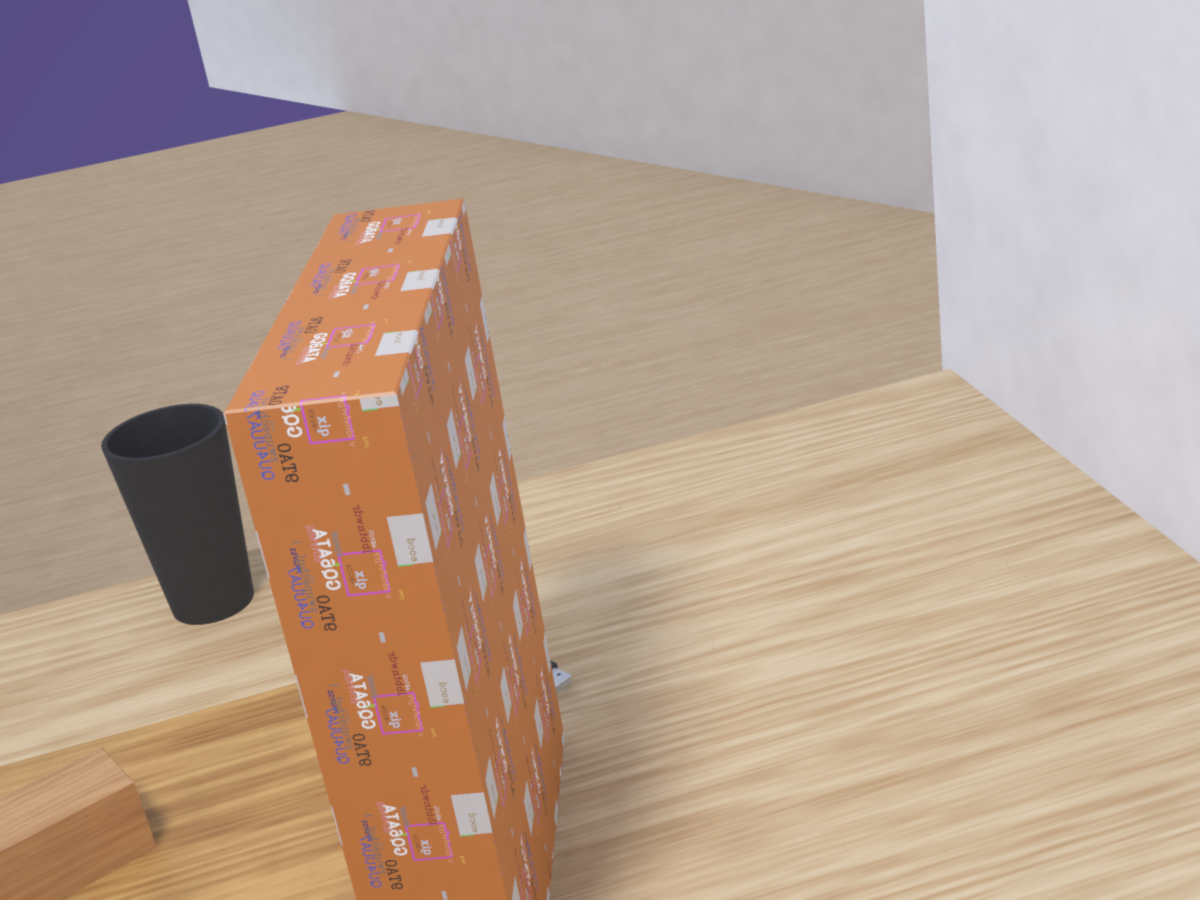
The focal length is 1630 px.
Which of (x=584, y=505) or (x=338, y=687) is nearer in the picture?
(x=338, y=687)

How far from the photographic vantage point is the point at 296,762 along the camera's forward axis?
78.8 centimetres

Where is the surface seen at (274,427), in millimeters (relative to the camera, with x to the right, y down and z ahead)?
(-100, -7, 500)

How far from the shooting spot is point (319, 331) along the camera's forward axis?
0.55 meters

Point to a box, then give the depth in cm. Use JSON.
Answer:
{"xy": [405, 561], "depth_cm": 52.0}

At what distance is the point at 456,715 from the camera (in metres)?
0.55

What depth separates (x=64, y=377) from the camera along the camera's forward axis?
11.156 ft

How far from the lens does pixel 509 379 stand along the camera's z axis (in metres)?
3.07

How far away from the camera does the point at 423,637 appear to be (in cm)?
53.3

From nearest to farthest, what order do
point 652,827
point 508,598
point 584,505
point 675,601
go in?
point 508,598 < point 652,827 < point 675,601 < point 584,505

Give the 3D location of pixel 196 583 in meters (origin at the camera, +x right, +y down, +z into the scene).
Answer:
(-0.223, 0.074, 0.902)

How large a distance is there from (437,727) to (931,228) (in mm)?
3059

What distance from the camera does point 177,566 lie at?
2.940ft

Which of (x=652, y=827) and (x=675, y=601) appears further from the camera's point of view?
(x=675, y=601)

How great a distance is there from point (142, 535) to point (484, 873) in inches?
15.49

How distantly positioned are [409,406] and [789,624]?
0.38 m

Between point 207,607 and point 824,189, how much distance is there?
300.8 cm

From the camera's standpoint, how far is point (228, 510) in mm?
898
